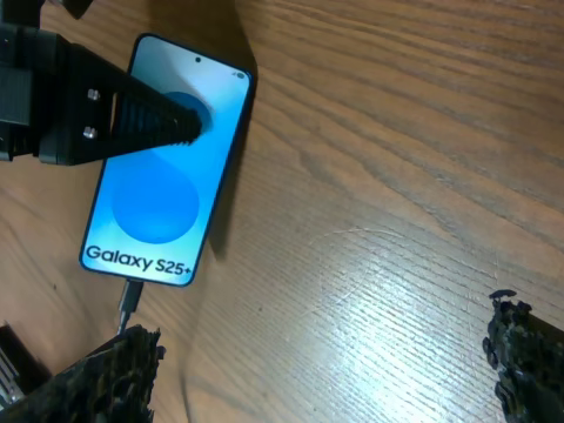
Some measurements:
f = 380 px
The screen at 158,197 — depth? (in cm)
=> Roughly 25.7 centimeters
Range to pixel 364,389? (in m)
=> Roughly 0.230 meters
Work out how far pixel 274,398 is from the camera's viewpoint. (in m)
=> Roughly 0.275 meters
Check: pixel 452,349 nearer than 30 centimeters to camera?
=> Yes
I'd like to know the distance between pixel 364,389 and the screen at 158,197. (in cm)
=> Roughly 17.9 centimeters
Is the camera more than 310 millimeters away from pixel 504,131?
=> No
